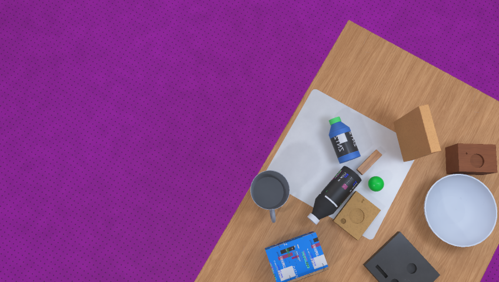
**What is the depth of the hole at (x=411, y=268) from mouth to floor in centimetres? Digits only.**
1.1

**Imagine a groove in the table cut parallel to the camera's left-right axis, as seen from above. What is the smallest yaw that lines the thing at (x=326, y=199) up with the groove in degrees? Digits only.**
48

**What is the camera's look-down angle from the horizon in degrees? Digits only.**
81

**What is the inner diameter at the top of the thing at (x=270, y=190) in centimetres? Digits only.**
9.1

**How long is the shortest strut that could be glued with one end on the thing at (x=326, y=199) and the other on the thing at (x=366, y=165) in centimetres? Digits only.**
1.9

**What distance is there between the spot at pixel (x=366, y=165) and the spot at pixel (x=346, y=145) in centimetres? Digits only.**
8.5

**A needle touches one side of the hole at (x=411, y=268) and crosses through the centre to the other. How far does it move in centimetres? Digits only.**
2.6

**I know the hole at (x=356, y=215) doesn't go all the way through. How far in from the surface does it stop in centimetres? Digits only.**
0.6

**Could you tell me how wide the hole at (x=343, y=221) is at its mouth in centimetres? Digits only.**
1.4

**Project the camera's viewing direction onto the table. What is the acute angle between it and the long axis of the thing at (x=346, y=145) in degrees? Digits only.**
18

